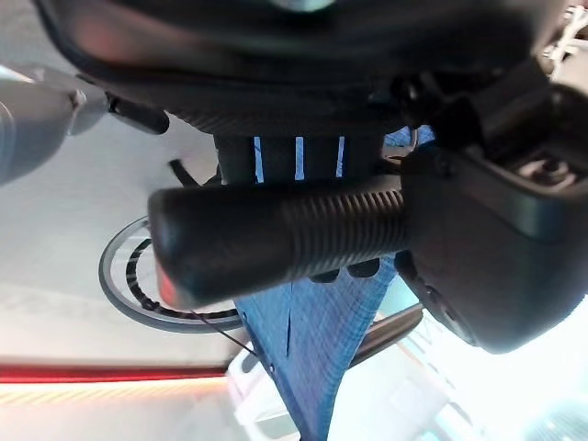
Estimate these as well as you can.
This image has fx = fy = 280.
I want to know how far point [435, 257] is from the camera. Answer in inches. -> 3.0 in
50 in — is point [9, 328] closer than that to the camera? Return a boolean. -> true
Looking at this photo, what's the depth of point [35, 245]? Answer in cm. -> 68.9 cm
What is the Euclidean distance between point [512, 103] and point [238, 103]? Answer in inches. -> 2.0 in
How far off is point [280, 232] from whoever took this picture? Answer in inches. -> 2.8 in
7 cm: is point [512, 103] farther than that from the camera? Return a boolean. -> false
